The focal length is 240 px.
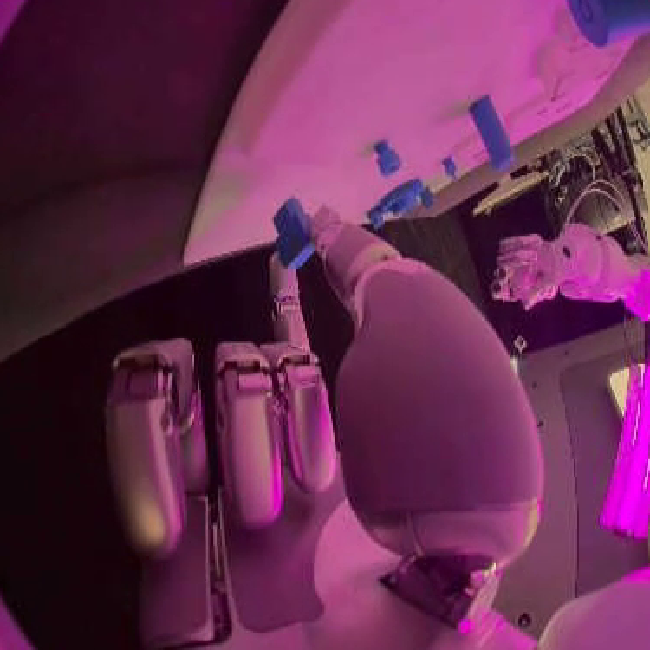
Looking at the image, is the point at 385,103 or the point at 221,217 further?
the point at 221,217

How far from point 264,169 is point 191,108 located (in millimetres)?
53

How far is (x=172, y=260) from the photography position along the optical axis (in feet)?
0.52

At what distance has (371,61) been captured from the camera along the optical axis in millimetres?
60

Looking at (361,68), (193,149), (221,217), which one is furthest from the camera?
(221,217)

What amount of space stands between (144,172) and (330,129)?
3.26 inches

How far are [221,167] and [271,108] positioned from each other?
0.141 feet

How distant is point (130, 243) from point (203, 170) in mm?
62

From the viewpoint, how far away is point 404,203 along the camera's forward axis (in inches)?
10.35

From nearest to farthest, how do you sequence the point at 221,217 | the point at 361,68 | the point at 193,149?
the point at 361,68 → the point at 193,149 → the point at 221,217

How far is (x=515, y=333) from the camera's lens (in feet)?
6.75

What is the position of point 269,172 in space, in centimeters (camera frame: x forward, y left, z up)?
(12.2, 3.2, 6.9)

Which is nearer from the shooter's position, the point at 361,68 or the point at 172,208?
the point at 361,68

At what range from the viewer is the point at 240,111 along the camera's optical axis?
0.07 meters

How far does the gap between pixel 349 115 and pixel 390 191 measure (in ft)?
0.62

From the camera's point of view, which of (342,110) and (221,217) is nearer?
(342,110)

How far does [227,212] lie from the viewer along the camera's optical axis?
13.8 centimetres

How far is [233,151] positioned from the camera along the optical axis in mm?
91

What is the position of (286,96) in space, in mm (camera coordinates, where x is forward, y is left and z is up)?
(63, 13, 60)

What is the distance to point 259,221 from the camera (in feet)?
0.57

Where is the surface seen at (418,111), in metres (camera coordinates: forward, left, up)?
(0.098, -0.048, 0.090)

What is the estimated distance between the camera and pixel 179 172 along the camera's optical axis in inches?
3.53

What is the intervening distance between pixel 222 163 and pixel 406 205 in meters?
0.23
